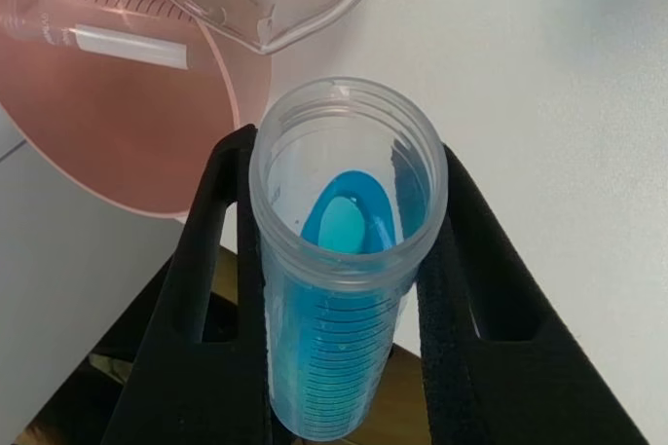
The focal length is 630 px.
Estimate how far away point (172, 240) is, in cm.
87.9
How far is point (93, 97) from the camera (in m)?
0.328
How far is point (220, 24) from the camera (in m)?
0.170
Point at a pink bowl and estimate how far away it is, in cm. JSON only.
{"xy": [125, 120], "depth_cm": 32.9}
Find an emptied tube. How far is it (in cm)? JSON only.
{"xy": [64, 13], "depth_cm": 27.5}
